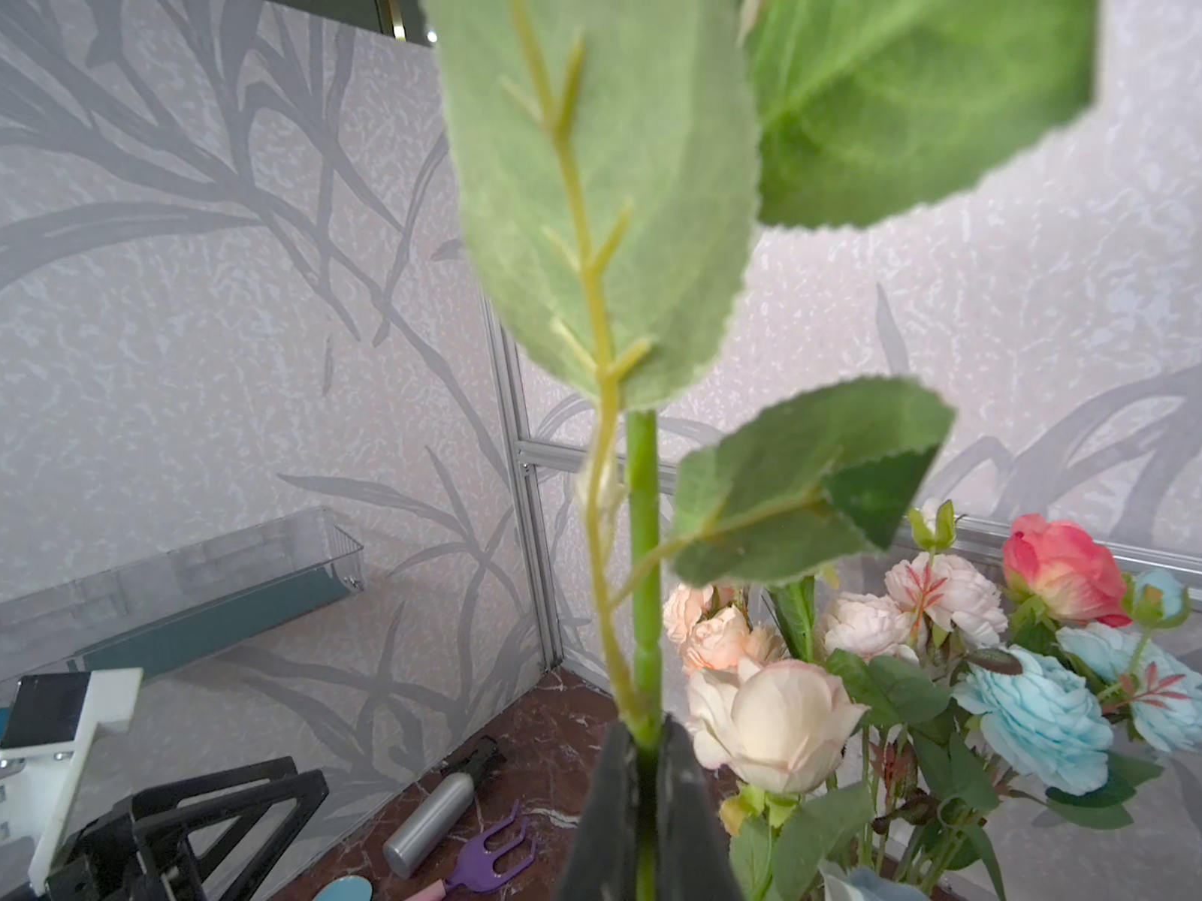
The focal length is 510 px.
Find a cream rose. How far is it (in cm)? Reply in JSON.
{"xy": [775, 718], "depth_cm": 21.3}
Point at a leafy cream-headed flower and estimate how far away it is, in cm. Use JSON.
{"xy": [936, 586], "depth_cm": 32.5}
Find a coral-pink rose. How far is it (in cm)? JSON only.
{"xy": [1056, 558], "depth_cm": 33.6}
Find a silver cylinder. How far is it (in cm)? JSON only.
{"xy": [420, 833], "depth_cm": 62.1}
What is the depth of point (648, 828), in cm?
8.2
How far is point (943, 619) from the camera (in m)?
0.326
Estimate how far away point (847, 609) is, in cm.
33.9
